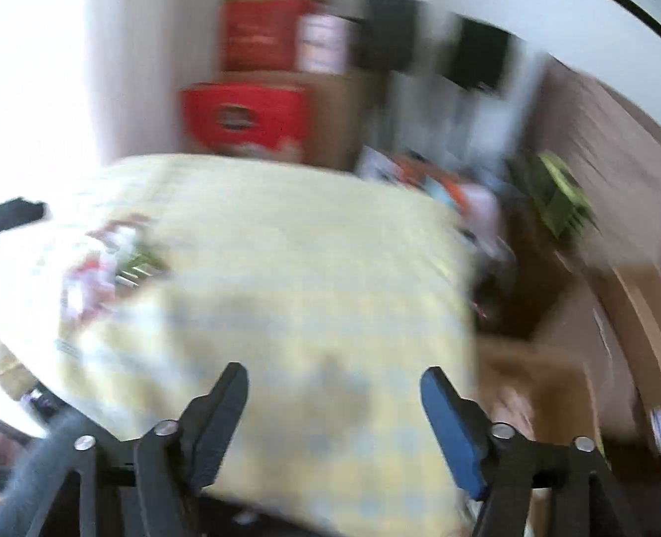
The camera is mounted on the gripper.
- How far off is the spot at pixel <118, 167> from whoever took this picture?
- roughly 445mm
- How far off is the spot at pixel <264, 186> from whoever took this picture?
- roughly 388mm
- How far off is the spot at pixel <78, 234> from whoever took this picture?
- roughly 309mm
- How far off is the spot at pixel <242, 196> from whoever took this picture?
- roughly 369mm
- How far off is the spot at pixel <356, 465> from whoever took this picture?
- roughly 162mm
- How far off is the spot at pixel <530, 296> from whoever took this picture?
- roughly 406mm
